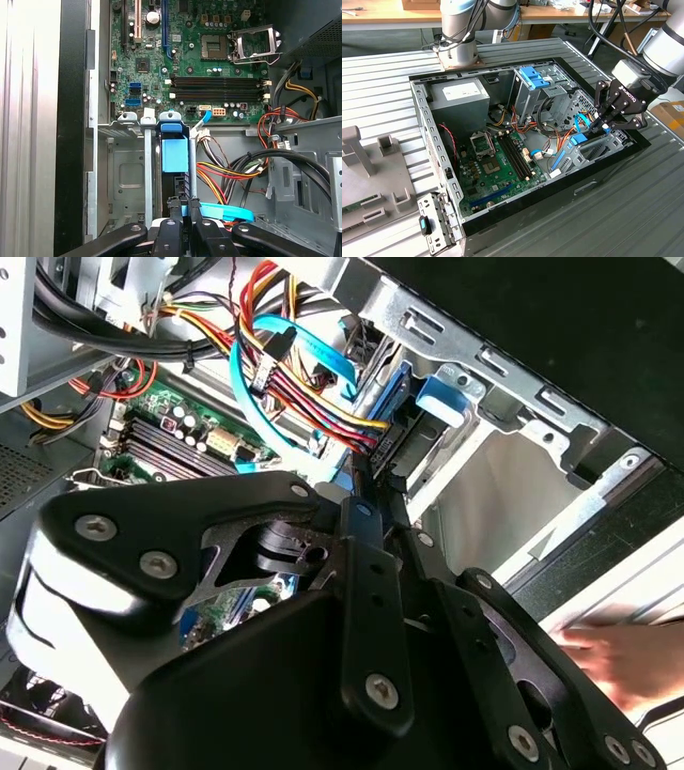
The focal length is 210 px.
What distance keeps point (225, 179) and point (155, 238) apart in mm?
192

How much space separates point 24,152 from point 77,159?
0.746 feet

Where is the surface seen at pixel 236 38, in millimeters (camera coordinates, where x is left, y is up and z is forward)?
(-105, 148, 336)

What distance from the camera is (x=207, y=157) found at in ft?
1.070

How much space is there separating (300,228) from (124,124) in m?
0.263

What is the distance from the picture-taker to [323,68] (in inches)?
14.09

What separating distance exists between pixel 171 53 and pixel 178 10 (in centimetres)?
7.7

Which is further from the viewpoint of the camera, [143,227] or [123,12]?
[123,12]

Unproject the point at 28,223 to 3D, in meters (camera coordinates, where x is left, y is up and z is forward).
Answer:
(0.209, -0.134, 0.305)

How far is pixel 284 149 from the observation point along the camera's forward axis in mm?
256

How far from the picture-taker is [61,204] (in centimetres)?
14.5

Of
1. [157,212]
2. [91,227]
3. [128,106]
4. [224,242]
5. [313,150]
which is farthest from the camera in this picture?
[128,106]

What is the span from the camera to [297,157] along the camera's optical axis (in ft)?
0.787

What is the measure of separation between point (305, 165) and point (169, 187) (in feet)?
0.540

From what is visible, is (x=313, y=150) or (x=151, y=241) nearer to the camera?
(x=151, y=241)

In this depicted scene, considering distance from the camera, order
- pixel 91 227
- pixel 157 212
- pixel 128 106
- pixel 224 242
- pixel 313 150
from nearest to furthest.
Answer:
pixel 224 242 < pixel 91 227 < pixel 157 212 < pixel 313 150 < pixel 128 106

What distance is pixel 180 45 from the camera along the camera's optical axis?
1.092ft

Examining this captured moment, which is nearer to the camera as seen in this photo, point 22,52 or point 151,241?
point 151,241

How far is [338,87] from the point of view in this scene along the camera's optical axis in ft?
1.104

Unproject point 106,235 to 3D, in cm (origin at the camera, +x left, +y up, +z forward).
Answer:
(3.0, -4.9, 9.8)

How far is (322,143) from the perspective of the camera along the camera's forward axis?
233 mm

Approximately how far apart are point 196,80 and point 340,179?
0.215 meters

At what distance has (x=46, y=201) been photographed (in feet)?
1.019
